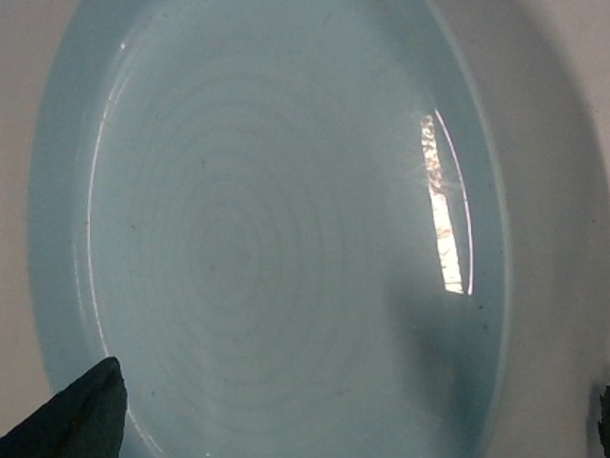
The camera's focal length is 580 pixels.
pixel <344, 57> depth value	13.3 cm
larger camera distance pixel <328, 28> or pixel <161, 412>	Pixel <161, 412>
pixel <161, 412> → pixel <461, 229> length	12.1 cm
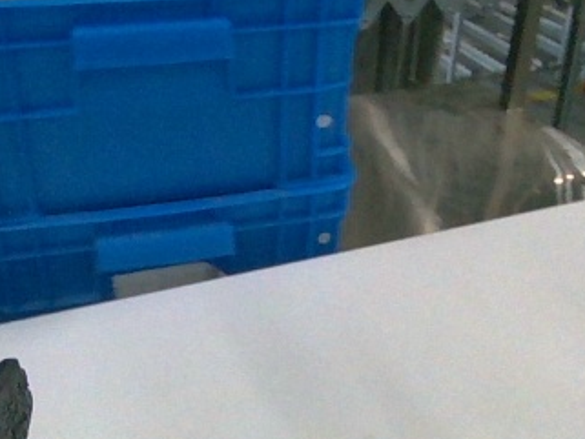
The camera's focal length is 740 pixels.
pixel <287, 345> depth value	50.2 cm
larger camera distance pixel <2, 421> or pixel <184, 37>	Pixel <184, 37>
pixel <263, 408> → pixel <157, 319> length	11.3 cm
